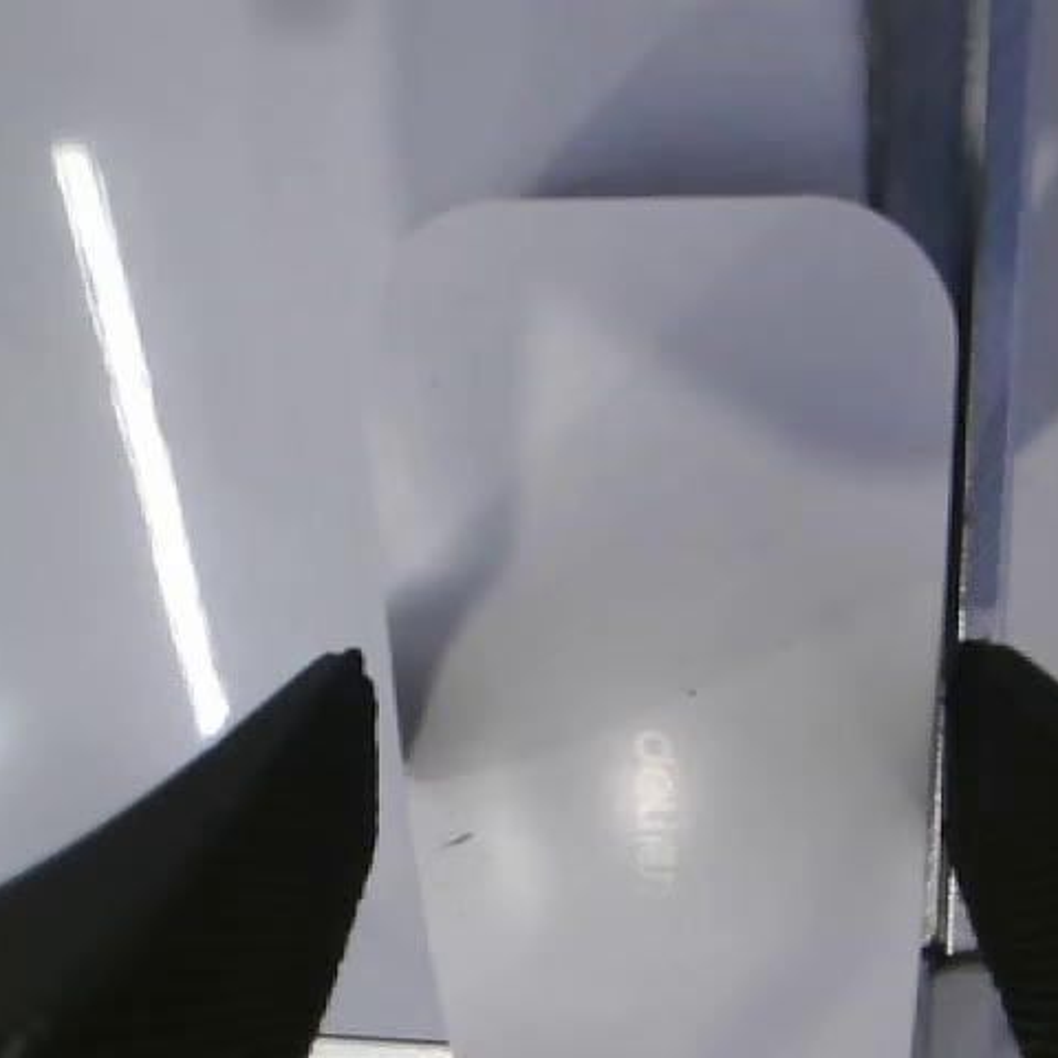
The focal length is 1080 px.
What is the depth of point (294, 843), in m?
0.097
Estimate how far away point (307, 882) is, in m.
0.100
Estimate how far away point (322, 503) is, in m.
0.167
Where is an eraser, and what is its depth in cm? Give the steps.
Position in the image: (664, 640)
Opposite edges: (391, 627), (937, 627)
Size in the image = 937 - 391 = 546 px
Physical size ≈ 6.3 cm
Depth = focal length · physical size / size in the image = 1080 · 6.3 / 546 = 12.5 cm
